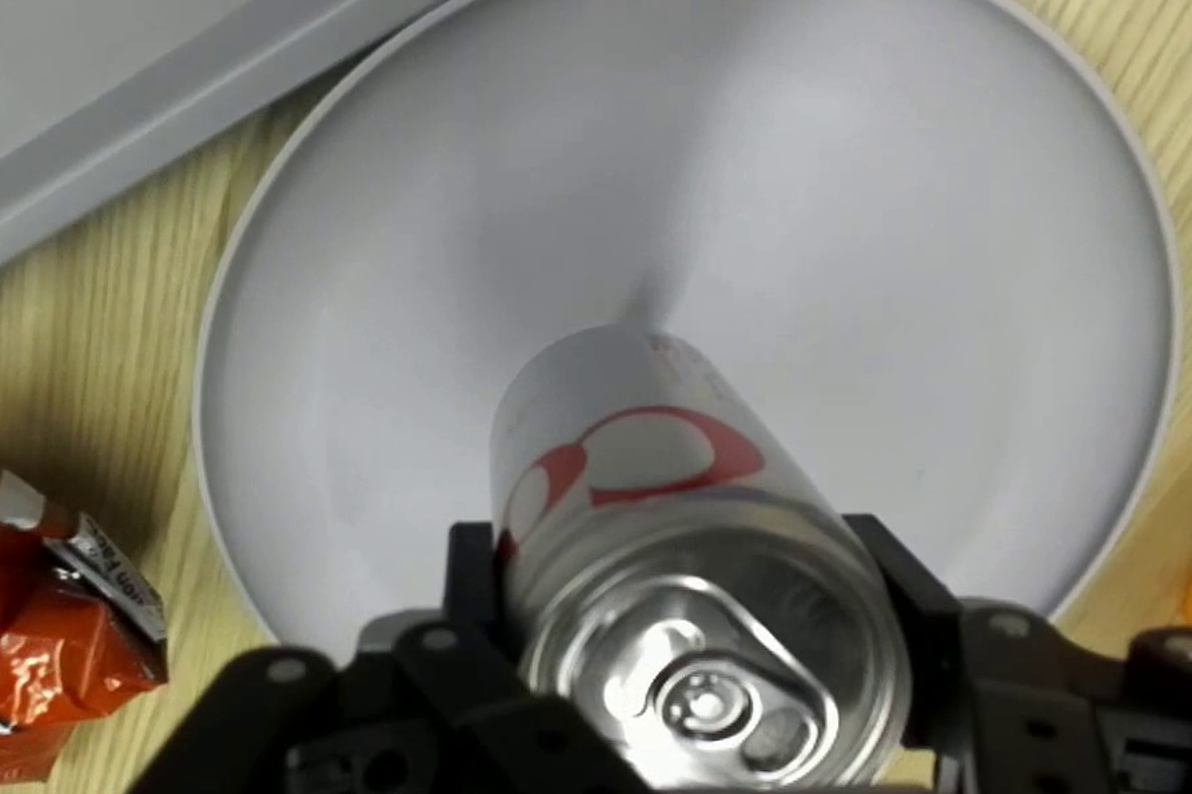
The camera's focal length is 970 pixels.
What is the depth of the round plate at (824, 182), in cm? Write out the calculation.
True size ≈ 24.8 cm
Edge pixels: (202, 343), (1176, 276)
Size in pixels = √((1176 - 202)² + (343 - 276)²) = 976 px
Depth = focal length × true size / size in pixels = 970 × 24.8 / 976 = 24.6 cm
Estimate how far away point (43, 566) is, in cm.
24.9
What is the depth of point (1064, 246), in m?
0.250
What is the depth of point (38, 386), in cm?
27.2
